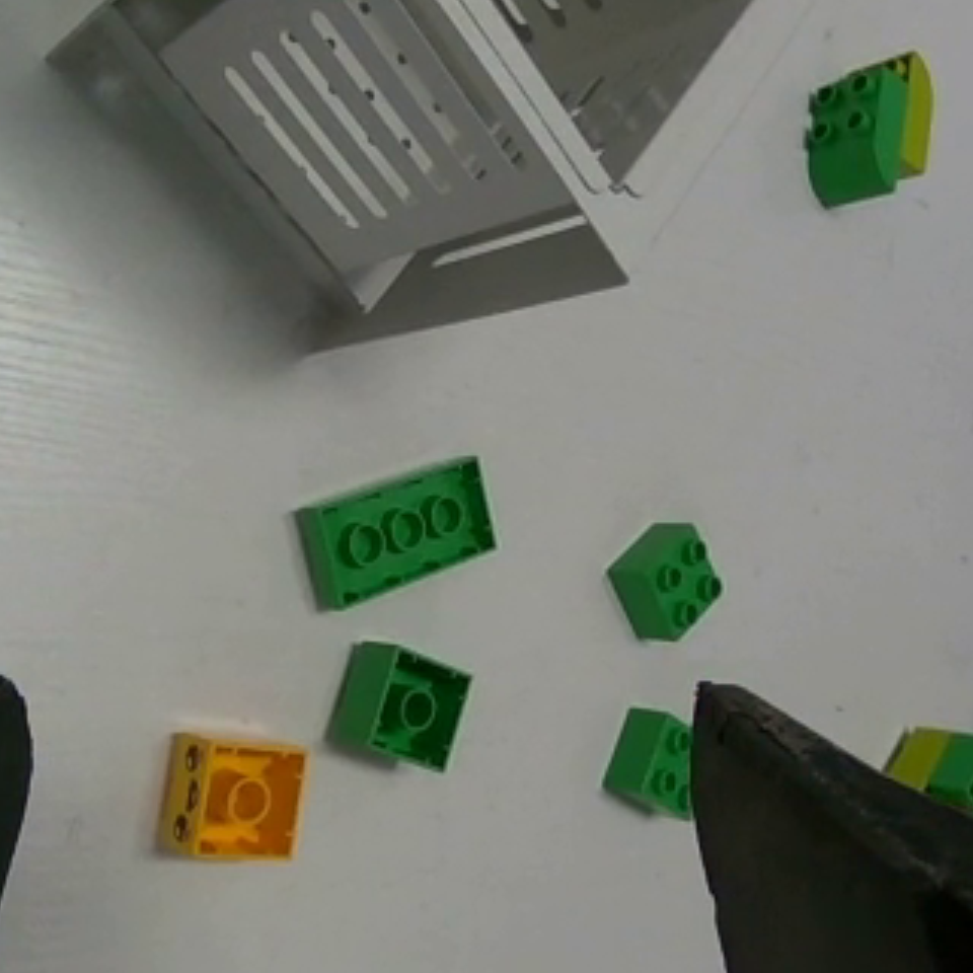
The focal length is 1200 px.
- Forward distance along the approach axis, fingertips to the green lego near <375, 539>?
- Estimated 15.7 cm.
